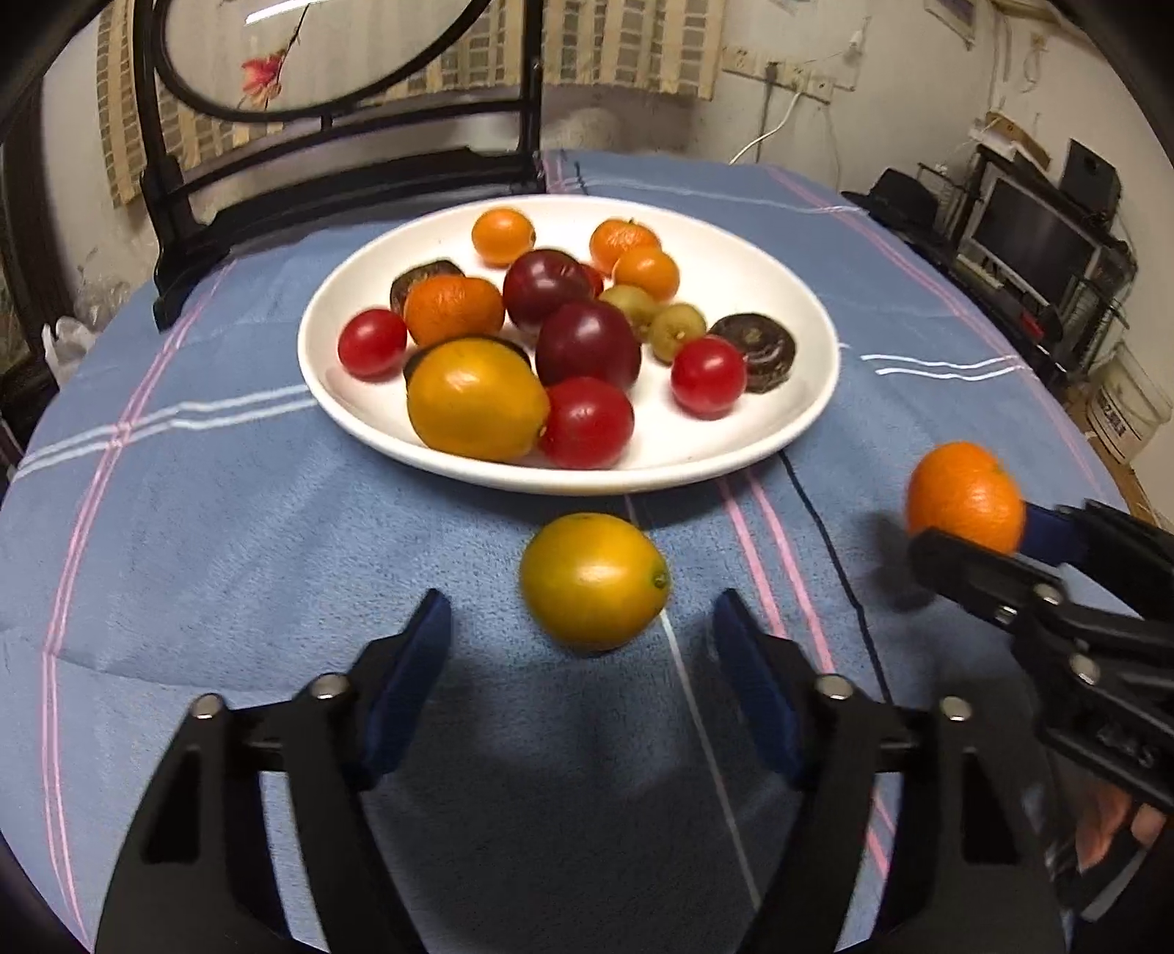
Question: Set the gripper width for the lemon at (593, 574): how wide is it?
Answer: 1.4 inches.

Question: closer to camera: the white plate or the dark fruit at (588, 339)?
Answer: The dark fruit.

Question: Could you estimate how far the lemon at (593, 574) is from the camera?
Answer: 4.2 inches.

